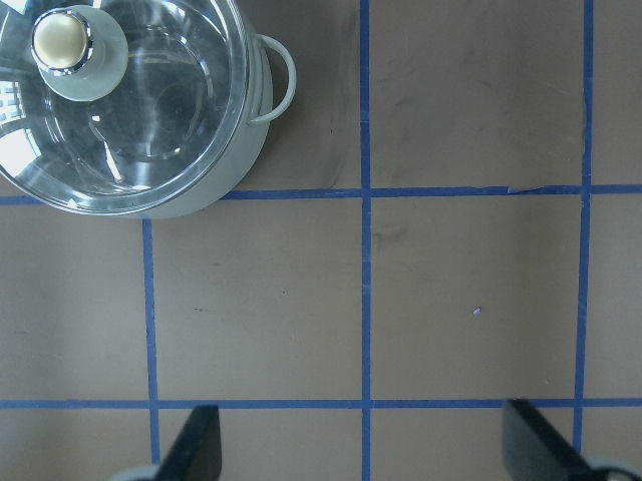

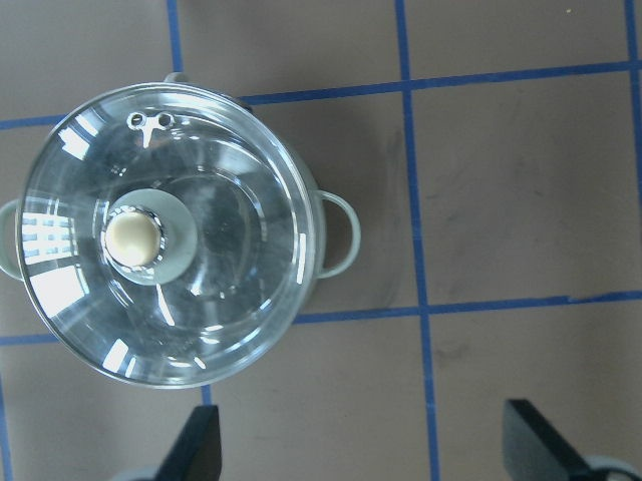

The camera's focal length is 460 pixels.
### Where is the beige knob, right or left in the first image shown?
Left

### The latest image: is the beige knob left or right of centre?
Left

